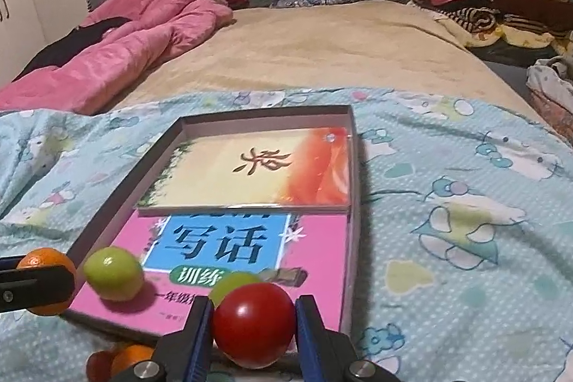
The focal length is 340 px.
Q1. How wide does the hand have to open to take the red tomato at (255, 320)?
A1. 3.0 cm.

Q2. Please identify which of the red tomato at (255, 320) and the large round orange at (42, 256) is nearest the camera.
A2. The red tomato.

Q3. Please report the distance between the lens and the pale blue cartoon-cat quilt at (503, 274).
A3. 19.2 cm.

